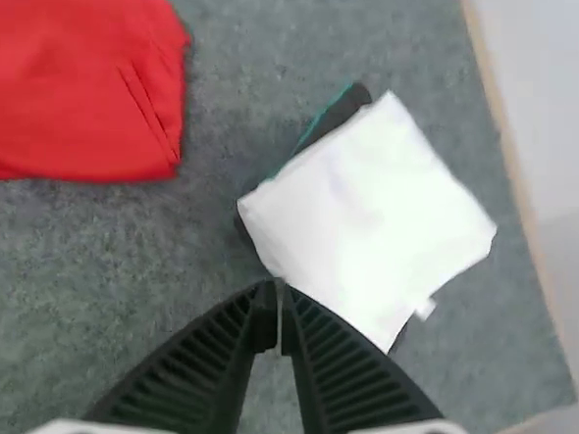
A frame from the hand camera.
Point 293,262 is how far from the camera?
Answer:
The camera is 28.6 centimeters from point 293,262.
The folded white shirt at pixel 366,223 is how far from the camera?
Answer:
The camera is 31.5 centimeters from the folded white shirt at pixel 366,223.
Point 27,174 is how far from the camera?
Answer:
The camera is 27.7 centimeters from point 27,174.
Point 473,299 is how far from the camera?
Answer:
The camera is 41.4 centimeters from point 473,299.
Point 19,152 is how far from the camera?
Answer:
The camera is 27.9 centimeters from point 19,152.
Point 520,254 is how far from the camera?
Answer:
The camera is 45.8 centimeters from point 520,254.
